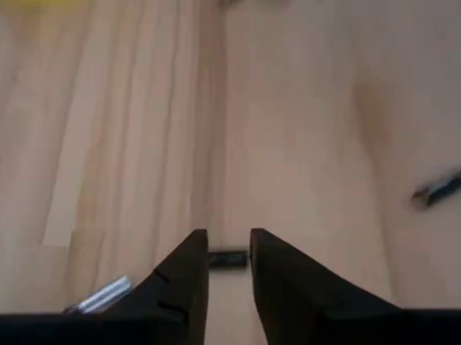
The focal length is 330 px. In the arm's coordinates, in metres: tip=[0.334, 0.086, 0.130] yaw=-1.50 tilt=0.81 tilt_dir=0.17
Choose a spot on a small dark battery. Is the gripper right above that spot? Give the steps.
Small dark battery: at (228, 259)
Going straight down, the gripper lands at: (238, 297)
Gap right in the image: about -0.005 m
Gap up in the image: about 0.023 m
Image right, in the arm's axes = (cos(yaw), sin(yaw)) = (cos(-1.50), sin(-1.50)) = (0.071, -0.997)
Image up, in the arm's axes = (-sin(yaw), cos(yaw)) = (0.997, 0.071)
Move = gap right * image right + gap up * image up = -0.005 * (0.071, -0.997) + 0.023 * (0.997, 0.071) = (0.023, 0.007) m
Target = tip + move = (0.334, 0.086) + (0.023, 0.007) = (0.357, 0.093) m
Length of the move = sqrt(0.023^2 + 0.007^2) = 0.024 m
Lined up (within 0.02 m)? 0.024 >= 0.02, so no
